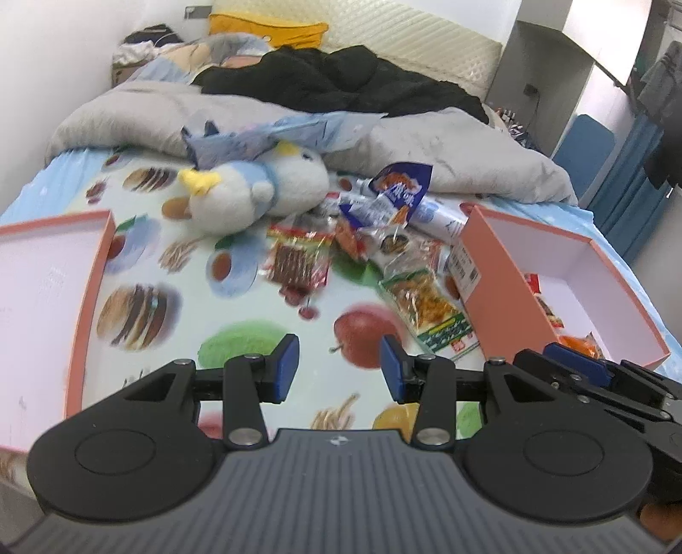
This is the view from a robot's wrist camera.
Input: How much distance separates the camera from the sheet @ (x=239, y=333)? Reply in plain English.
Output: Its depth is about 33.6 centimetres.
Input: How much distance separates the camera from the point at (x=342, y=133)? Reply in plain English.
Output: Its depth is about 49.6 centimetres.
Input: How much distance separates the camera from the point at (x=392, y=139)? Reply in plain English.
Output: Its depth is about 65.4 centimetres.
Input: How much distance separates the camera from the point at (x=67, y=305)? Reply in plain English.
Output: Its depth is about 28.1 centimetres.
